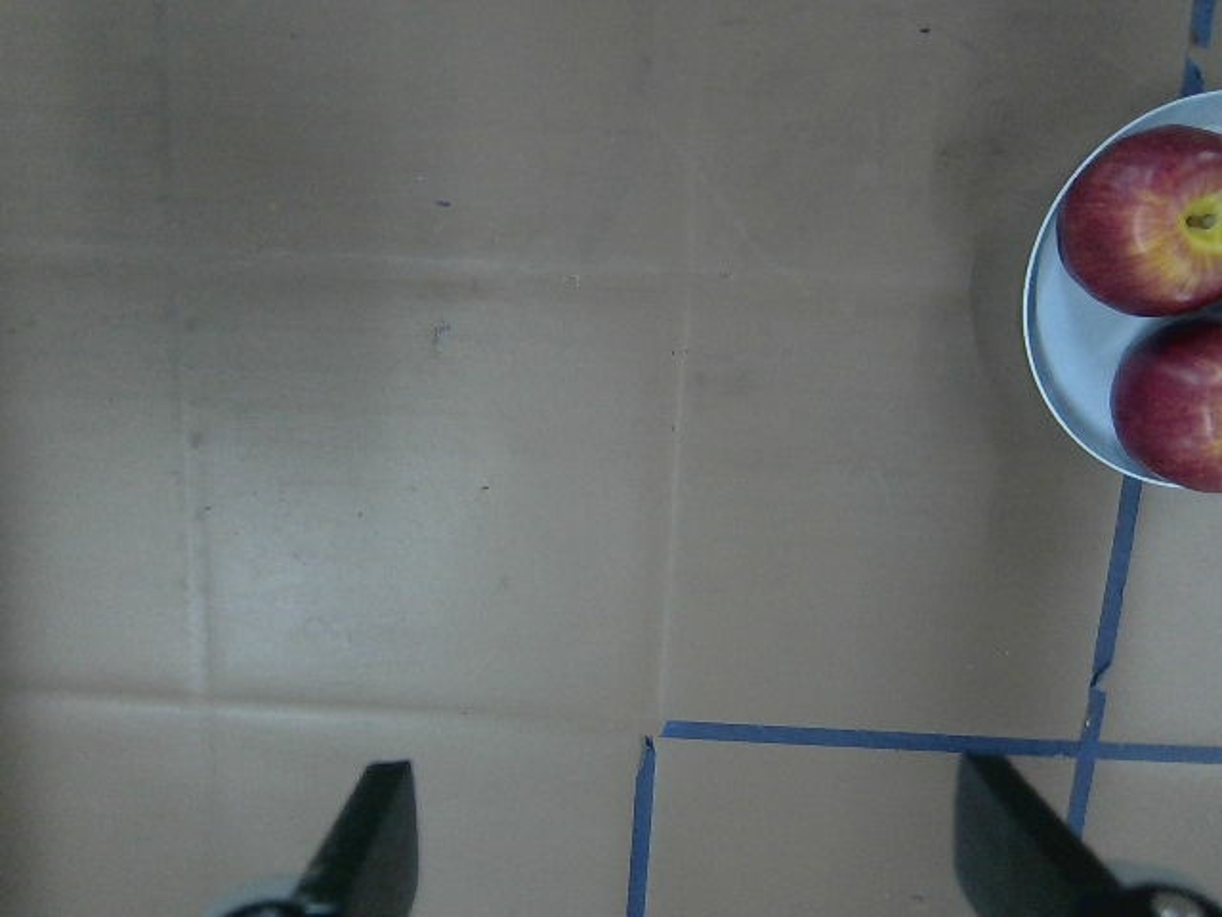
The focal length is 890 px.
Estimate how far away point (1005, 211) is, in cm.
42.2
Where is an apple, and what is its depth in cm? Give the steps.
Pixel: (1138, 220)
Edges: (1139, 132), (1139, 314)
Size in the image = 314 − 132 = 182 px
Physical size ≈ 7.4 cm
Distance from the camera = focal length × physical size / size in the image = 890 × 7.4 / 182 = 36.2 cm
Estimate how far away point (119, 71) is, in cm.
41.6
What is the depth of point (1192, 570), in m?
0.455
